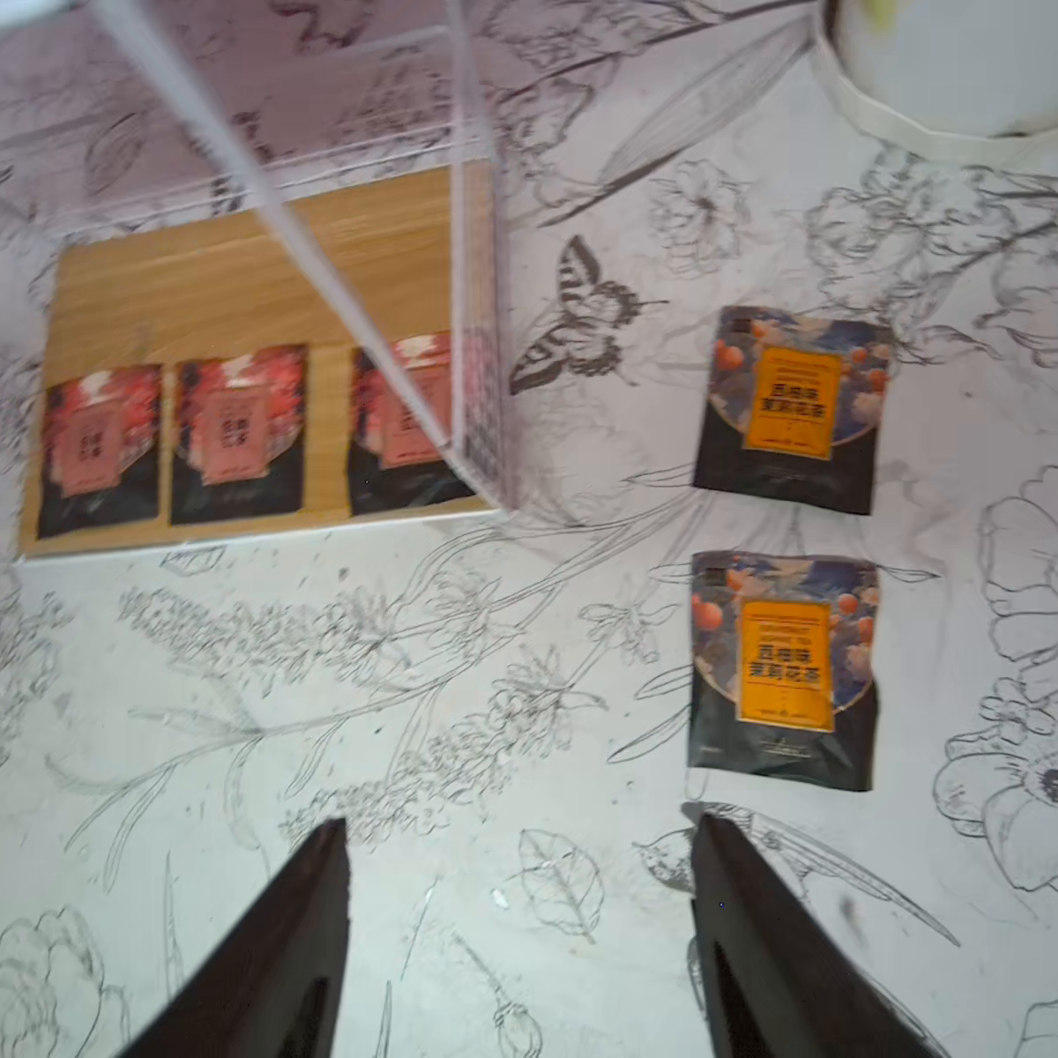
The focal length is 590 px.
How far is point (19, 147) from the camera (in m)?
0.43
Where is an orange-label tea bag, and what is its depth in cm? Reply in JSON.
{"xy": [785, 629], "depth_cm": 25.9}
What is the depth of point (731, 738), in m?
0.26
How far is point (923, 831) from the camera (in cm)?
24.0
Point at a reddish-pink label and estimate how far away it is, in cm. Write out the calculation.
Pixel: (232, 428)
Edges: (229, 390), (238, 479)
Size in the image = √((238 − 229)² + (479 − 390)²) = 89 px
Actual size ≈ 4.8 cm
Depth = focal length × actual size / size in the image = 590 × 4.8 / 89 = 31.8 cm
